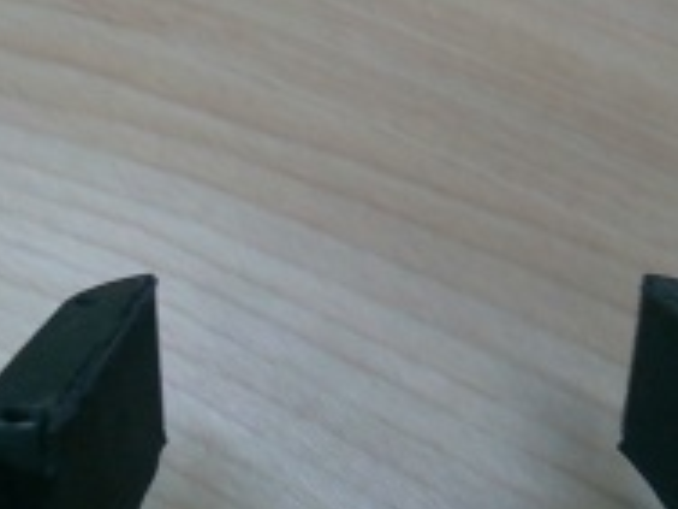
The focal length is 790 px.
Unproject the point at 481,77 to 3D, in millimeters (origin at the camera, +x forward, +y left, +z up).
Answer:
(153, -28, 34)

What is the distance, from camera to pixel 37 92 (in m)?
0.153

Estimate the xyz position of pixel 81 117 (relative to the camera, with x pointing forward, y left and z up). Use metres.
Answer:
(0.150, 0.049, 0.026)

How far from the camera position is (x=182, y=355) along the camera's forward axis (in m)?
0.125

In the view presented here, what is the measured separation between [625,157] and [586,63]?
0.023 m

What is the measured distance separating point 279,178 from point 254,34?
3.7 centimetres

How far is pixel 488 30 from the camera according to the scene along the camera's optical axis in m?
0.159

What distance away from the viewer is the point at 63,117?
15.0 centimetres

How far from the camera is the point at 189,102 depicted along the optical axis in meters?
0.151

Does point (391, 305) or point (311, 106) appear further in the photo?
point (311, 106)

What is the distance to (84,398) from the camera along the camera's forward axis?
0.231 ft

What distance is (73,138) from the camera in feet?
0.483

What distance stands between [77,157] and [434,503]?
0.290ft

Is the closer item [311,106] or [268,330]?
[268,330]

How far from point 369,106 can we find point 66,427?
0.099 meters

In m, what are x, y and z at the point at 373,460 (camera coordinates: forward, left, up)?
(0.116, -0.005, -0.031)

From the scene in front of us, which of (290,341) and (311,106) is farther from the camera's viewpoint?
(311,106)

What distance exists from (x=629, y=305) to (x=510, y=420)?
29 mm

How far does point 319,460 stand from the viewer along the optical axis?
11.6 centimetres

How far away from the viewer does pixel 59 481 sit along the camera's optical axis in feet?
0.214
